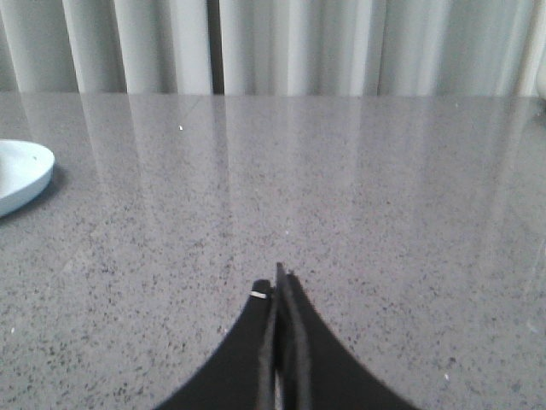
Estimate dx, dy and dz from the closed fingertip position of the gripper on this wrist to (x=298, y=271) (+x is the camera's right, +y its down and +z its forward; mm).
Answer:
(15, 18, 159)

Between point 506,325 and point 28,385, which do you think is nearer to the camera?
point 28,385

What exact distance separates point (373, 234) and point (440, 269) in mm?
56

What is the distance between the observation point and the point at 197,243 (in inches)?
12.06

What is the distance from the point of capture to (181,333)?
0.226m

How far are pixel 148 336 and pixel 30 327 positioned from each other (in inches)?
2.63

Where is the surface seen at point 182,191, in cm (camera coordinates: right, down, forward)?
(-8.1, -0.3, 38.5)

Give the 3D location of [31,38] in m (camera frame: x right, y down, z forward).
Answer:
(-0.407, -0.268, 0.724)

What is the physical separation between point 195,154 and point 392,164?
21.6 centimetres

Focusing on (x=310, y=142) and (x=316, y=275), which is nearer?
(x=316, y=275)

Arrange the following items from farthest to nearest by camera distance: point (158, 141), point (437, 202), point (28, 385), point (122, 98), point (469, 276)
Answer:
point (122, 98) > point (158, 141) > point (437, 202) > point (469, 276) > point (28, 385)

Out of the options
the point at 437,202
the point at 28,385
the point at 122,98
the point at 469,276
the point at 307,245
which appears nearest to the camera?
the point at 28,385

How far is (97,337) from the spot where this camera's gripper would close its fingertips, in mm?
149

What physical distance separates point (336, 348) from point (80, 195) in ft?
1.155

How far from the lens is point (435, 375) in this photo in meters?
0.202

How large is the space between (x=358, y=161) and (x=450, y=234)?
0.517 feet

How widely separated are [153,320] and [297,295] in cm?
15.9

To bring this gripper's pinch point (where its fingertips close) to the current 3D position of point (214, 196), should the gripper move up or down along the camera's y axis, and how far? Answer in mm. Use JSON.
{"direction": "up", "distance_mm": 31}

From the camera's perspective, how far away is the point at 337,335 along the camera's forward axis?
22.5cm

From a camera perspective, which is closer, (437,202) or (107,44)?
(437,202)

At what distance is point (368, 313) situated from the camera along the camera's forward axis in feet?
0.788

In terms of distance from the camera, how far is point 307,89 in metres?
0.733

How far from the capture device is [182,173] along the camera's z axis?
42.3 cm

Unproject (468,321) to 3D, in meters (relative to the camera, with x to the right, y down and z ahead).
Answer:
(0.110, 0.070, 0.235)

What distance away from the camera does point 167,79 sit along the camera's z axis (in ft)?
2.550

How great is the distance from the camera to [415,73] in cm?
73.1

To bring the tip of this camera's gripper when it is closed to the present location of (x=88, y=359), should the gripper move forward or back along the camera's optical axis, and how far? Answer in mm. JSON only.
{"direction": "forward", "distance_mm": 95}
